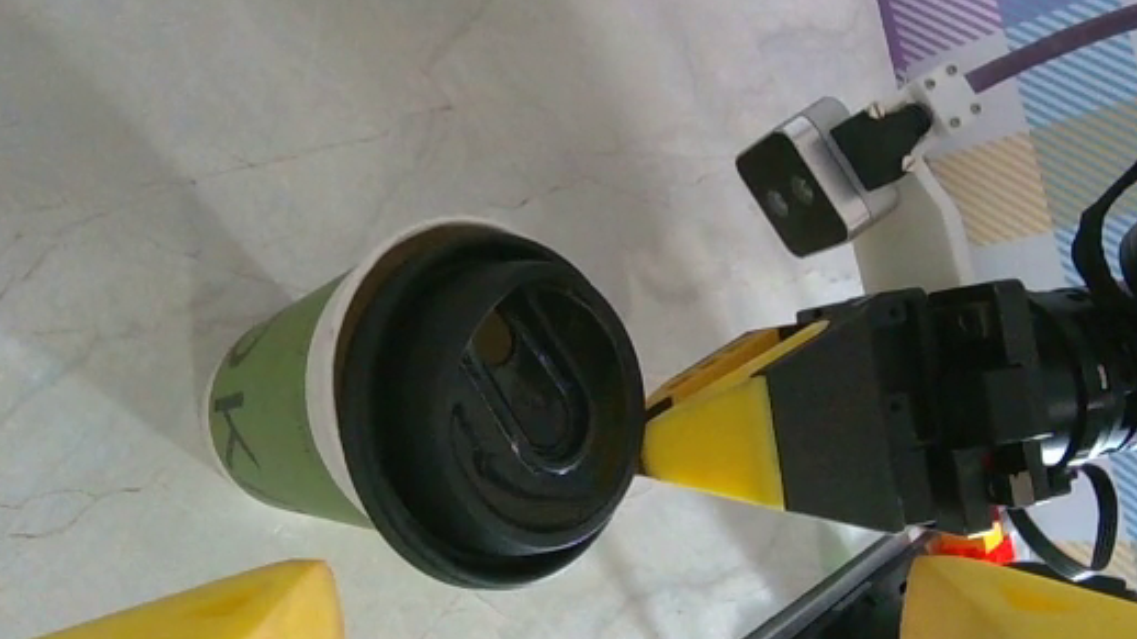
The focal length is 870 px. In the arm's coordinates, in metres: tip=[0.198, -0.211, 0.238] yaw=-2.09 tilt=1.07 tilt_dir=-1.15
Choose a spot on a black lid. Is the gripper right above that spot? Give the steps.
Black lid: at (490, 391)
Where the gripper would land: (33, 591)
Error right in the image ≈ 0.054 m
Error up in the image ≈ 0.045 m
Image right, in the arm's axes = (cos(yaw), sin(yaw)) = (cos(-2.09), sin(-2.09)) = (-0.496, -0.868)
Image up, in the arm's axes = (-sin(yaw), cos(yaw)) = (0.868, -0.496)
Move = error right × image right + error up × image up = 0.054 × (-0.496, -0.868) + 0.045 × (0.868, -0.496) = (0.012, -0.069) m
Goal = tip + move = (0.198, -0.211) + (0.012, -0.069) = (0.210, -0.280) m
Distance to move = √(0.012² + (-0.069)²) = 0.070 m
Lined up (within 0.02 m)? 0.070 ≥ 0.02, so no
